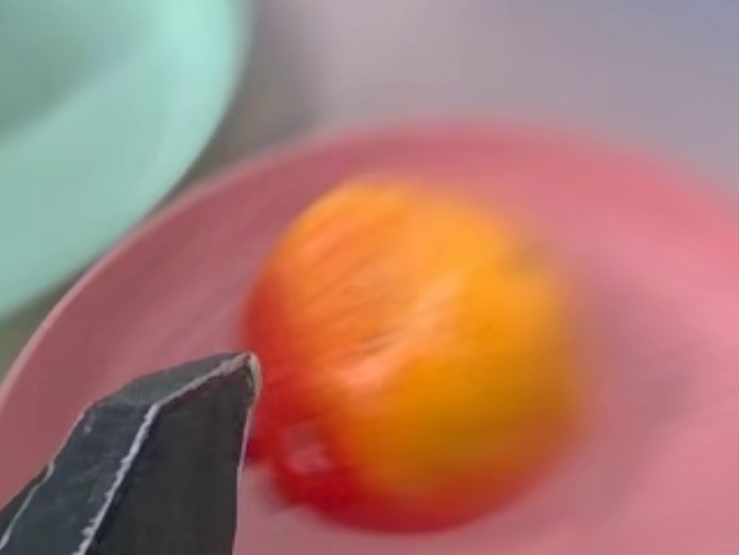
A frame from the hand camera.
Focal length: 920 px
Prompt: Please verify whether the lens is less than 20 inches from the spot at pixel x=56, y=173. (yes/no)
Response: yes

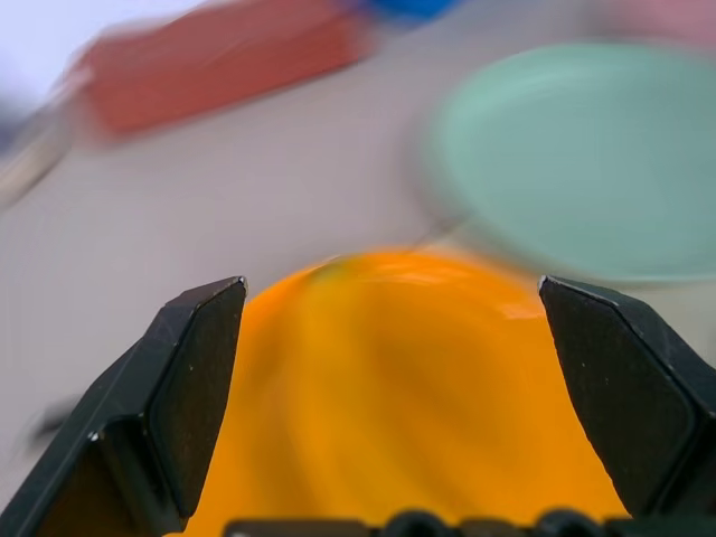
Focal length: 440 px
Prompt: Please verify whether the lens is less than 6.3 inches from the spot at pixel x=345, y=66. (yes/no)
Response: no

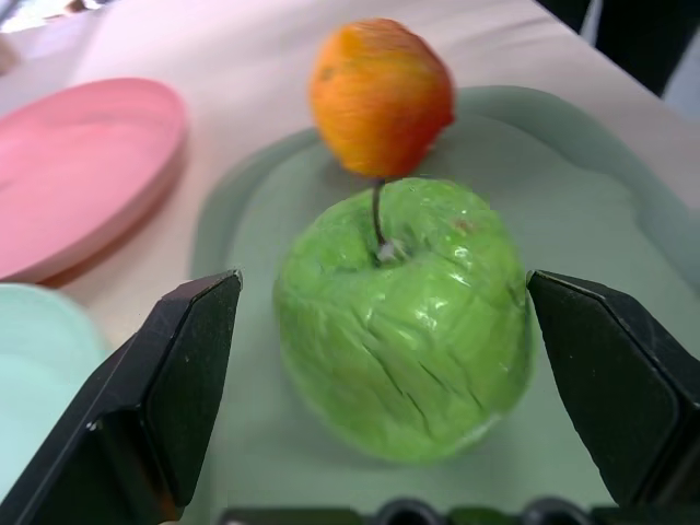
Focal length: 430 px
Prompt: Please verify whether the lens is less than 20 inches from the spot at pixel x=101, y=160. (yes/no)
Response: yes

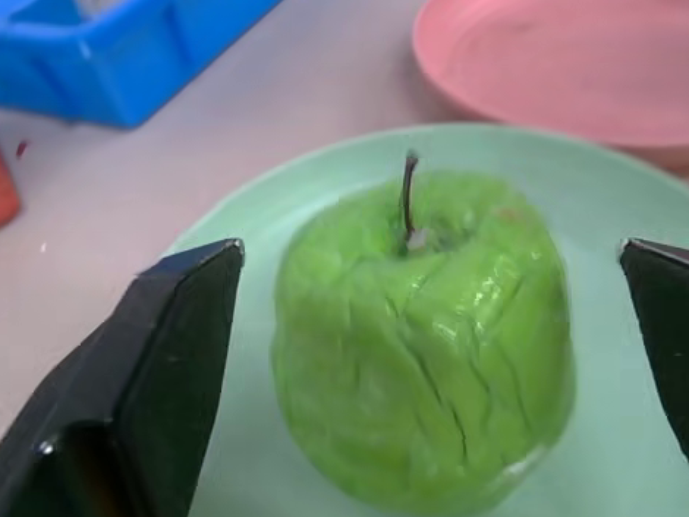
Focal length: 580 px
Prompt: Please verify whether the lens is less than 6 inches from the spot at pixel x=79, y=170. (yes/no)
Response: no

